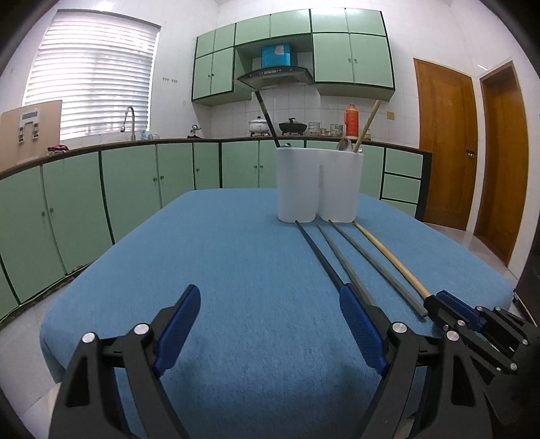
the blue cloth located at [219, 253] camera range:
0.24 m
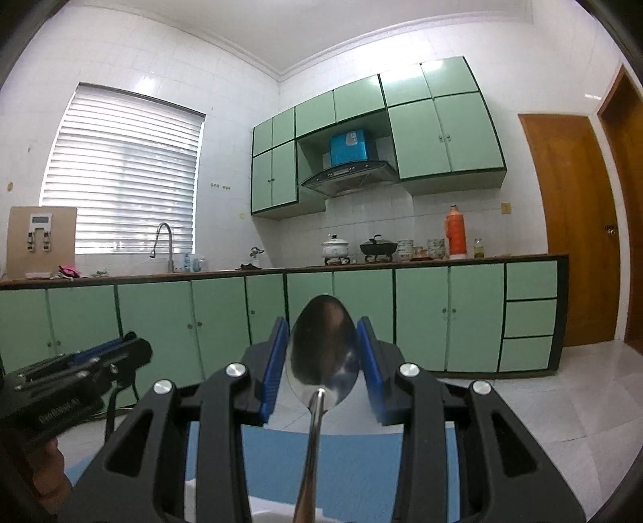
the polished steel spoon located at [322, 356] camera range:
0.10 m
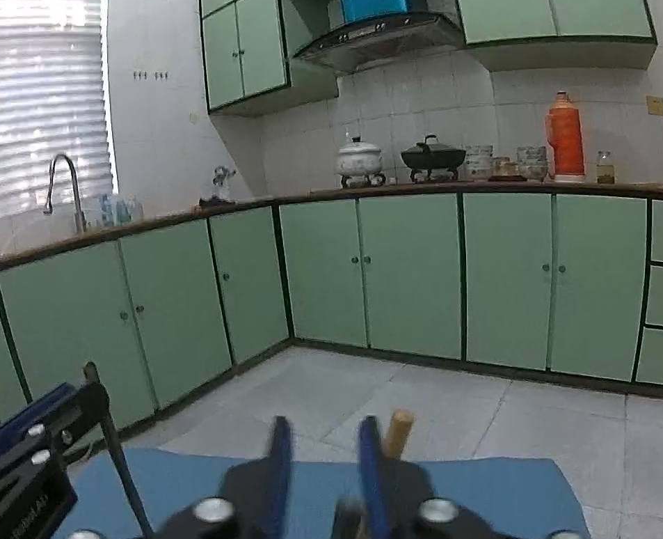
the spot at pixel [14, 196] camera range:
1.51 m
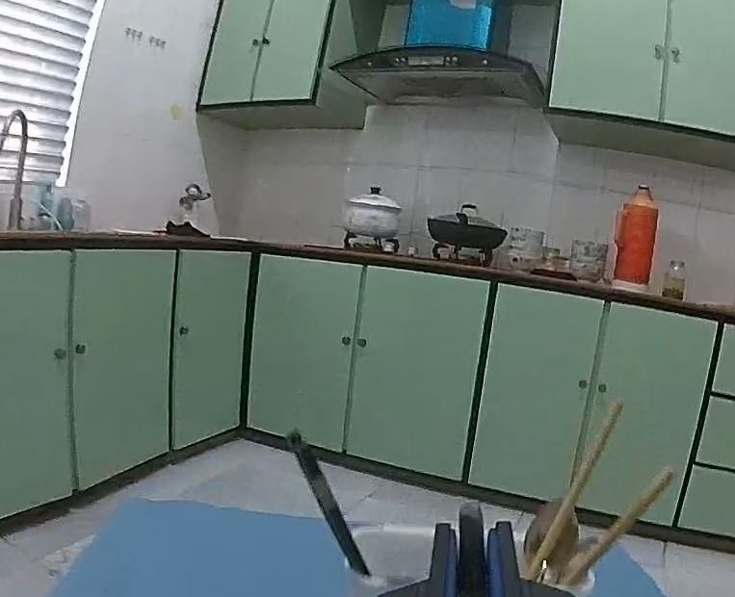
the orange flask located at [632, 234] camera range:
1.72 m
